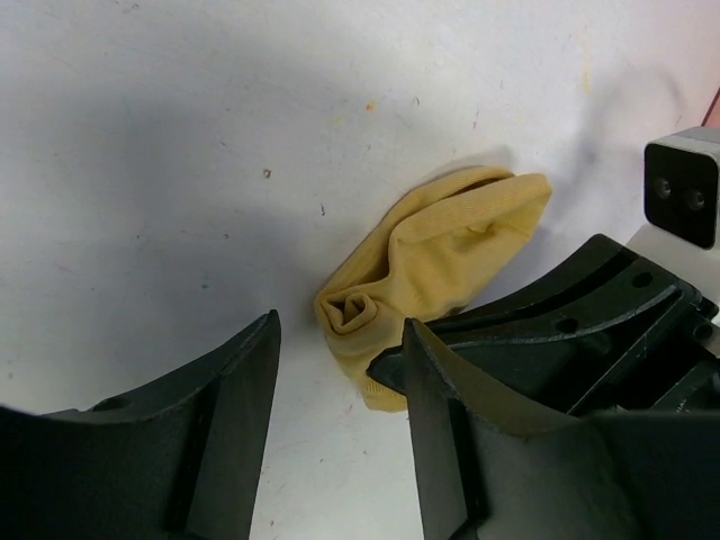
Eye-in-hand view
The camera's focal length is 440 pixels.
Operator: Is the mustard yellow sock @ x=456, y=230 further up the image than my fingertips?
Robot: yes
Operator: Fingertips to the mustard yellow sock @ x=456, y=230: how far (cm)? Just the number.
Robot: 6.5
